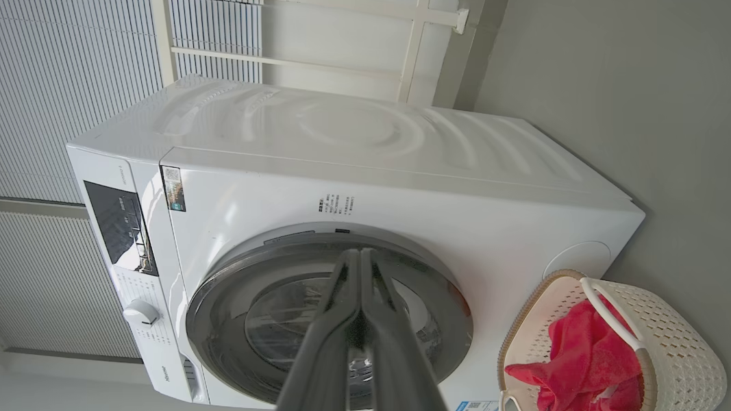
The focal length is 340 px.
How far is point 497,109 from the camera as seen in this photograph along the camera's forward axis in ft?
3.201

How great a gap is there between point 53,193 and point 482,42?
179.1 centimetres

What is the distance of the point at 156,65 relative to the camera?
3.728 ft

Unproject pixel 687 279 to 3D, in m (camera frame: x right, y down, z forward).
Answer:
(0.410, 0.094, 0.435)

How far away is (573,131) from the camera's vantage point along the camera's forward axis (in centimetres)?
66.5

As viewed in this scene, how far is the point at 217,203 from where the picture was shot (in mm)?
435

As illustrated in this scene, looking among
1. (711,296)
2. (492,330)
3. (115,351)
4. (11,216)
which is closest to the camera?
(711,296)

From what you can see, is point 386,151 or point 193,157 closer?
point 193,157

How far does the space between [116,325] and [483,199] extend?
7.099 feet

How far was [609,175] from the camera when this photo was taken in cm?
57.3

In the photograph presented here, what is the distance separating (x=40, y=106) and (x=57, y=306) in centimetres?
114.9

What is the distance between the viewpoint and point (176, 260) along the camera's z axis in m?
0.492

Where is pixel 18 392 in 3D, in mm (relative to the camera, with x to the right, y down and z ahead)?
(-1960, 1065, 1684)

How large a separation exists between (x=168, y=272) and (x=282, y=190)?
0.253m

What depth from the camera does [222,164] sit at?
1.386ft

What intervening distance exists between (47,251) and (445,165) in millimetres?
1947

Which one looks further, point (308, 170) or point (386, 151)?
point (386, 151)

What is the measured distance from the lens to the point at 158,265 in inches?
19.69

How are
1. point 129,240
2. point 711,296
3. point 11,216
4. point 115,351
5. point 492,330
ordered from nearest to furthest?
1. point 711,296
2. point 129,240
3. point 492,330
4. point 11,216
5. point 115,351

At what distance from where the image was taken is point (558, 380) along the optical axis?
0.410 meters

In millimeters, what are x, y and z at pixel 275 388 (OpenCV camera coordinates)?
(-173, 345, 621)

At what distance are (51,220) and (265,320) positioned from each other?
1.523 metres
